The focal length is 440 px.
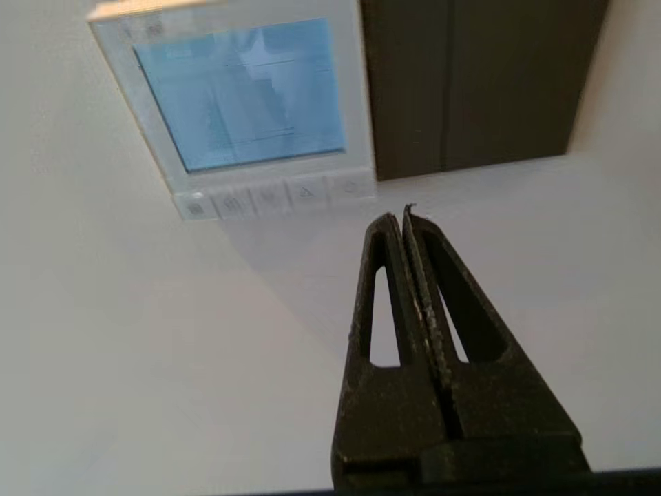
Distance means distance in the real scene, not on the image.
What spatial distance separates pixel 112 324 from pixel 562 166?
260 mm

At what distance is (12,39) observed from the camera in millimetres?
162

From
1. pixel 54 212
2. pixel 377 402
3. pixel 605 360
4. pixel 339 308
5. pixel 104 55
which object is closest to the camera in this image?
pixel 377 402

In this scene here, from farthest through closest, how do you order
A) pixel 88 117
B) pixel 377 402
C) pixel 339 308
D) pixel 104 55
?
pixel 339 308, pixel 88 117, pixel 104 55, pixel 377 402

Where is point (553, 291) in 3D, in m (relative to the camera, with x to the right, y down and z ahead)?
(0.137, 0.027, 0.268)

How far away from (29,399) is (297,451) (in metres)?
0.202

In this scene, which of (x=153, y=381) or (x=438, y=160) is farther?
(x=153, y=381)

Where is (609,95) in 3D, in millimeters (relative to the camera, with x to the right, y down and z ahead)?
(121, -66, 189)

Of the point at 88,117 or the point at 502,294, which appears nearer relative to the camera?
the point at 88,117

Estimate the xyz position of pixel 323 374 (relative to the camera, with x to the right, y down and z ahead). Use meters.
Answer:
(-0.005, 0.086, 0.303)

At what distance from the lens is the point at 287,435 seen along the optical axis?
35.4cm

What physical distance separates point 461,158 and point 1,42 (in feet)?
0.596

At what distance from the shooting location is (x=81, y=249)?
0.749 ft

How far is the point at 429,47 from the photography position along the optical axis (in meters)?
0.159

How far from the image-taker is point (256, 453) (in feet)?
1.227

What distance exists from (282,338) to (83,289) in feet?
0.380

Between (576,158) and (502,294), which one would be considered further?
(502,294)

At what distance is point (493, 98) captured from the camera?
6.85 inches

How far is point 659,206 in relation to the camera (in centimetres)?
23.0

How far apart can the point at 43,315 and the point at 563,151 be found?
0.935ft

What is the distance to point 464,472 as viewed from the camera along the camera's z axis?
60 millimetres

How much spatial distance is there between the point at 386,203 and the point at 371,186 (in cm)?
2.7

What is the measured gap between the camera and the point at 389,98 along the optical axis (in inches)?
6.75
